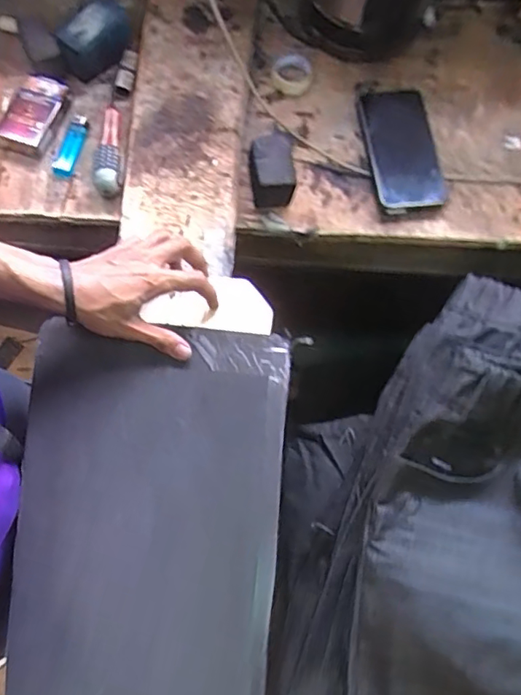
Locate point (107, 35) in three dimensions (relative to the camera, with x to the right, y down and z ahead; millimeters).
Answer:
(-191, -360, 690)

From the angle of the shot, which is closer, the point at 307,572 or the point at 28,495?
the point at 28,495

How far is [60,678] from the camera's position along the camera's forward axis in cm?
41.0

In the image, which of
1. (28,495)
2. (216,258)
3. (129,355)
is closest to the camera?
(28,495)

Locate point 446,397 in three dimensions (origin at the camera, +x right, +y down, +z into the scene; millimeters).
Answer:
(164, 53, 520)

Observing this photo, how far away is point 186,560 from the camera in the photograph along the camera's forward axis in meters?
0.470

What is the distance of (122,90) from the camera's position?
685 millimetres

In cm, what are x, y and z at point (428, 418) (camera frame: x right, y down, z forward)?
(15.0, 7.3, 52.4)

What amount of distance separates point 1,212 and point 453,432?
0.542m

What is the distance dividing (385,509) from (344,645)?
165 mm

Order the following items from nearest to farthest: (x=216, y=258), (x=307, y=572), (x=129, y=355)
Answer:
(x=129, y=355), (x=216, y=258), (x=307, y=572)

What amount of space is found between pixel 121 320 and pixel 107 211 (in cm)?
18.9

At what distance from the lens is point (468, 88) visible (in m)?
0.730

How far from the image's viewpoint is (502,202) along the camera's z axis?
67.6cm

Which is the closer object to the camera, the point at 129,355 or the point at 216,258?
the point at 129,355

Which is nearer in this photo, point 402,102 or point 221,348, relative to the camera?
point 221,348

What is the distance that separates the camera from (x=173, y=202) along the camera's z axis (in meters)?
0.623

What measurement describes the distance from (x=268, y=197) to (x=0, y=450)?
395mm

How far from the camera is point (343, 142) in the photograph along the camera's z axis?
0.691 meters

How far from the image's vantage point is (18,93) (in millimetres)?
665

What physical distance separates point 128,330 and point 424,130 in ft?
1.424

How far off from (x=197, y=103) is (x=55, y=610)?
0.577m

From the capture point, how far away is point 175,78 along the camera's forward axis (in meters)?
0.685
